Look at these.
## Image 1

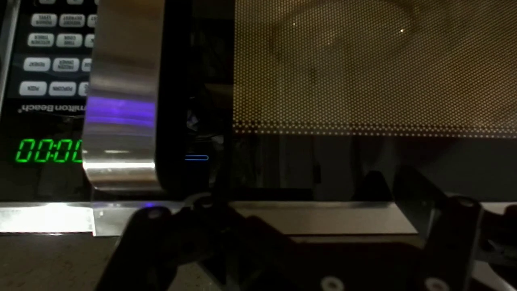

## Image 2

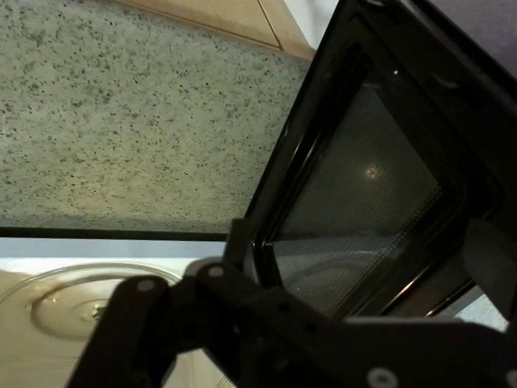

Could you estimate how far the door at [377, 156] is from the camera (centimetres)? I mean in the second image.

33.7

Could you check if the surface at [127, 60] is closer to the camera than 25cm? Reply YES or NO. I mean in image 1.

YES

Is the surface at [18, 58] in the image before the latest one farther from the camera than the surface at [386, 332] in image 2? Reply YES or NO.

YES

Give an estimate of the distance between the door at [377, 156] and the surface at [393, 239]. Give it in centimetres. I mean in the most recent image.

7.3

